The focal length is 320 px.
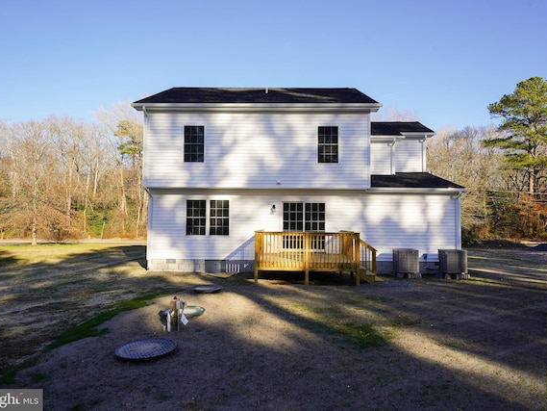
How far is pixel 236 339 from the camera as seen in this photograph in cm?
605

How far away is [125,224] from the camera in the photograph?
36.6m

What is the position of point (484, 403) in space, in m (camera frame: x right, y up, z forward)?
(2.51, -2.36, 3.80)

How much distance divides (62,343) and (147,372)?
83.3 inches

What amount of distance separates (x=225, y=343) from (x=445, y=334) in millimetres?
4248

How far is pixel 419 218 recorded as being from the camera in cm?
1316

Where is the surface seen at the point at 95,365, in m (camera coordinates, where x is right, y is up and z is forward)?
(-2.63, -2.37, 4.90)

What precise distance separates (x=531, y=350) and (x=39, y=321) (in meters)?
9.59

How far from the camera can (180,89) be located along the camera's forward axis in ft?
50.9

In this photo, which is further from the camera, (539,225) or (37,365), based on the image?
(539,225)

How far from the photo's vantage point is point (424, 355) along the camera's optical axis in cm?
526

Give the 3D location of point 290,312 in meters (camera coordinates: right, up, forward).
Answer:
(0.42, -2.56, 7.77)

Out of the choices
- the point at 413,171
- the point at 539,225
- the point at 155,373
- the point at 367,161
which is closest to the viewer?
the point at 155,373

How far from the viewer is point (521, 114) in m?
31.3

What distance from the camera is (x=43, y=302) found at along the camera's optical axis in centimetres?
884

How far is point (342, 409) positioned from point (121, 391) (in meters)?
2.75

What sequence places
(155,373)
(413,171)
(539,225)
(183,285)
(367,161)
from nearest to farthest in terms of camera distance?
(155,373), (183,285), (367,161), (413,171), (539,225)

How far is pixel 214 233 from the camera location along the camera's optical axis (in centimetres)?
1332

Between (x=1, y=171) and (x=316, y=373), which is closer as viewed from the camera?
(x=316, y=373)

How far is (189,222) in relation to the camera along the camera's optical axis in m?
13.4

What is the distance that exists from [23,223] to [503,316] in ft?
87.4

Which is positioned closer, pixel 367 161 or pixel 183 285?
pixel 183 285

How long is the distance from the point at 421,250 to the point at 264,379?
34.9 ft
